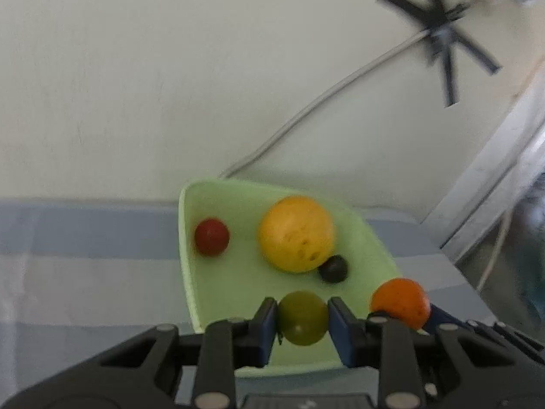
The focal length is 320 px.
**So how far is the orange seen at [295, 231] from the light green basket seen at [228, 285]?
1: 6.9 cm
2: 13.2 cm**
1

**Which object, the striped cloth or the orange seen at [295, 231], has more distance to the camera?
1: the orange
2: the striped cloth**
1

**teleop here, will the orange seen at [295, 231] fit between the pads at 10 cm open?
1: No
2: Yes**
2

